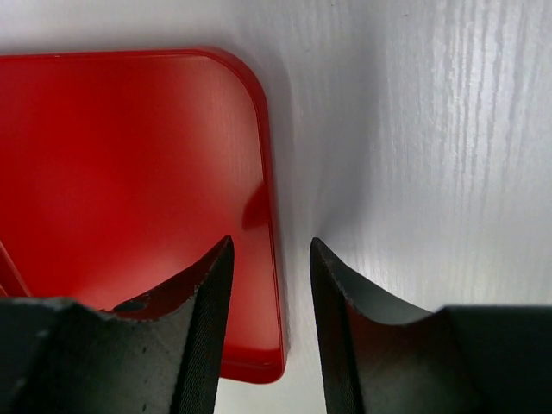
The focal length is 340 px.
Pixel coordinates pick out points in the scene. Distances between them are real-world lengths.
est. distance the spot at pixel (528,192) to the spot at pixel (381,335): 105 millimetres
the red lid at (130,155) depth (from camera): 147 millimetres
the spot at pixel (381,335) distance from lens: 42 millimetres
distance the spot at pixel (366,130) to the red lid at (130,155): 100 millimetres
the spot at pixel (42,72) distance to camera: 135 millimetres
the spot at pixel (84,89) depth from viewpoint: 135 millimetres
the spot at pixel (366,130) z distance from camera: 118 millimetres
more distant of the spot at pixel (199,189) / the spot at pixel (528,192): the spot at pixel (199,189)
